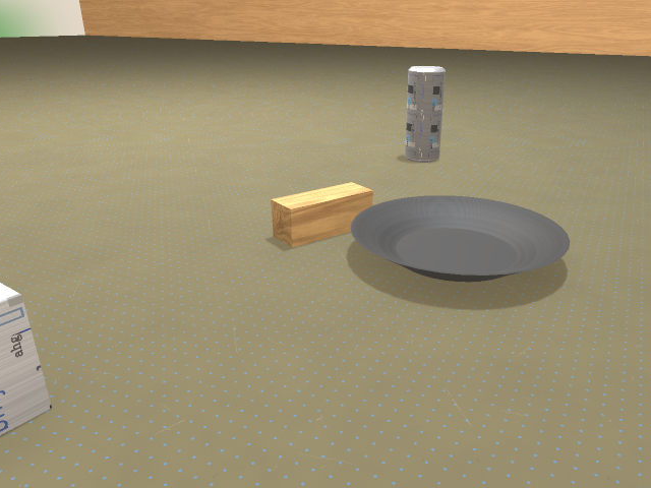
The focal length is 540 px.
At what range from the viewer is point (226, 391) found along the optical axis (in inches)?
12.43

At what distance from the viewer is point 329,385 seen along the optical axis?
317mm

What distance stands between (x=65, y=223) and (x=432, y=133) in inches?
19.23

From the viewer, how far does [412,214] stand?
54.7cm

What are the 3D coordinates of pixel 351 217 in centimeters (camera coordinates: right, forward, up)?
(2.6, 53.8, 2.7)

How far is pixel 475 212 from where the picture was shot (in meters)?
0.545

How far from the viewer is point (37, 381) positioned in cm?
29.7

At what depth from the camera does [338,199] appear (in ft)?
1.710

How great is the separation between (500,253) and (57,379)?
355 mm

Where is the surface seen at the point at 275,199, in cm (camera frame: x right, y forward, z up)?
(-4.7, 51.9, 4.2)

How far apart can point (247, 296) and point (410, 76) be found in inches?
18.71

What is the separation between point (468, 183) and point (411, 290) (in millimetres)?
317

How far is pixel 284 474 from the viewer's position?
25.7cm

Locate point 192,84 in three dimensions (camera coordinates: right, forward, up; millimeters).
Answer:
(-404, 1689, 489)

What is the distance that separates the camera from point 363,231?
1.607 ft

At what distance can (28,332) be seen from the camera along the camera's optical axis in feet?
0.943

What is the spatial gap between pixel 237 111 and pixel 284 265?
838 millimetres
